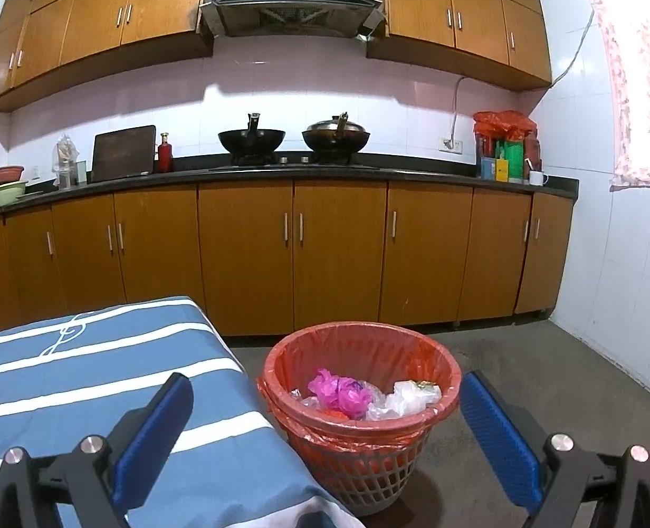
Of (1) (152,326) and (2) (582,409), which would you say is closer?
(1) (152,326)

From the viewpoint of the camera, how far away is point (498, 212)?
4.499ft

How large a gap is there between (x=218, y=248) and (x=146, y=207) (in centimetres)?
35.5

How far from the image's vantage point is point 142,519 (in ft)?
0.578

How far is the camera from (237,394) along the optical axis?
0.370 metres

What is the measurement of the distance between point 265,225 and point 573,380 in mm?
1500

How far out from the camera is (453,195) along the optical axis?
132.4cm

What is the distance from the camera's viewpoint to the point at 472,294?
147.9cm

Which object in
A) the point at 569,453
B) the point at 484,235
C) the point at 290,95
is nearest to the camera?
the point at 569,453

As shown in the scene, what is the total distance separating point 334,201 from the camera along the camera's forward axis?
1271 millimetres

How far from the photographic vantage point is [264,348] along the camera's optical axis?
1407 millimetres

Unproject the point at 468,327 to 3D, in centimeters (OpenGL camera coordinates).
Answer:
(76.4, -33.1, -158.4)

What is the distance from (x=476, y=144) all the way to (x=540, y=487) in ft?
7.131

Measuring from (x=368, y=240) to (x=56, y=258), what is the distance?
145.3cm

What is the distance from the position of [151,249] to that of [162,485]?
1.174m

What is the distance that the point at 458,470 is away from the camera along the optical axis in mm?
723

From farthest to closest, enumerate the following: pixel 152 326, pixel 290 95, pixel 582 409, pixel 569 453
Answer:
pixel 290 95 > pixel 582 409 > pixel 152 326 > pixel 569 453

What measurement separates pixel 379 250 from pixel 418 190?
12.11 inches

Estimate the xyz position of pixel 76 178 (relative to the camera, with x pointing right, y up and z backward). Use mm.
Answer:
(-1417, 518, -1409)

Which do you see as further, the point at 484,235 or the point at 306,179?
the point at 484,235

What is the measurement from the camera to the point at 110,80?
1433 millimetres

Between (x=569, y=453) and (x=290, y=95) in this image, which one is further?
(x=290, y=95)

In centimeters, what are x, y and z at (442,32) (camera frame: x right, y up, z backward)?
(60.1, 121.7, -129.1)
